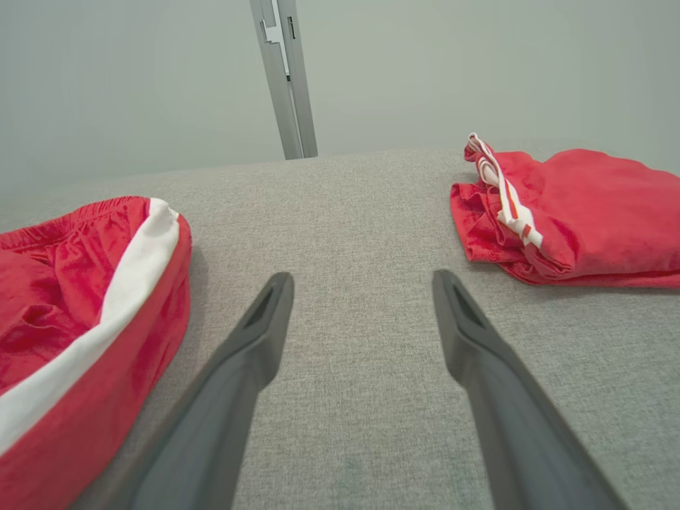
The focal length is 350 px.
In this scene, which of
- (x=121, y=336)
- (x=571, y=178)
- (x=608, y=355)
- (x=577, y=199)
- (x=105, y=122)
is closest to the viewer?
(x=121, y=336)

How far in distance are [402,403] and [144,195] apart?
35.0cm

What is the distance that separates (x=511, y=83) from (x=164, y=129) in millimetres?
705

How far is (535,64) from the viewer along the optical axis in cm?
65.1

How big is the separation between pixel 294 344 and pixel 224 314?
54 mm

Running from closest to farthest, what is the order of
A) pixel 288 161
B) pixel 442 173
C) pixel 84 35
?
pixel 442 173 → pixel 288 161 → pixel 84 35

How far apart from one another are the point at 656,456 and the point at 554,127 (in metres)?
0.753

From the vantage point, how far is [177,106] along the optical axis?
2.263ft

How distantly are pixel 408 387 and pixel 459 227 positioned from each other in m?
0.135

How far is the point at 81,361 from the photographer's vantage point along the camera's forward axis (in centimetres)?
13.6

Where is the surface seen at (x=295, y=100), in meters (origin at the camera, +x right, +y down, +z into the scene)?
(-0.089, -0.308, 0.694)

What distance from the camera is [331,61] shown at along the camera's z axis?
653 mm

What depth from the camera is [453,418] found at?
0.165 meters

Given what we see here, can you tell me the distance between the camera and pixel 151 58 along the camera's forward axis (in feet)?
2.093

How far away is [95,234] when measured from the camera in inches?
9.27

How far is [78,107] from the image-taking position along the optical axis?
0.684 m

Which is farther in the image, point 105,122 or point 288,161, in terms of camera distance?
point 105,122

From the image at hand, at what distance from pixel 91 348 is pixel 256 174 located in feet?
0.982

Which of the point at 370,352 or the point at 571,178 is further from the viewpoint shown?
the point at 571,178

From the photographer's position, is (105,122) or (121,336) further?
(105,122)

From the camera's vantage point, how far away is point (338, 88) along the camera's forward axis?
2.234 feet

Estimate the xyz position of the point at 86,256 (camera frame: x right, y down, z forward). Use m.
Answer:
(-0.164, 0.001, 0.225)

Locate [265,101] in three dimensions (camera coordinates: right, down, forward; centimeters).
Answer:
(-14.6, -30.2, 68.8)
